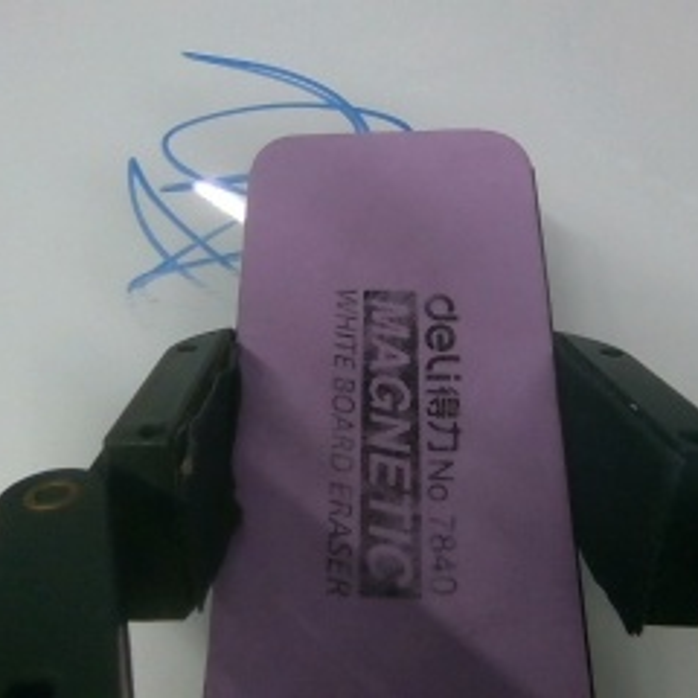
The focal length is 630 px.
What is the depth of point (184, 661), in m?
0.100
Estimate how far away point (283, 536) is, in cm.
8.1
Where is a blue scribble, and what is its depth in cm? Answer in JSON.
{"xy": [184, 248], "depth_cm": 14.1}
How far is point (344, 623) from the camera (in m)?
0.077
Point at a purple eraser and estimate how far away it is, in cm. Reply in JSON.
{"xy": [399, 588], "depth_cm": 7.8}
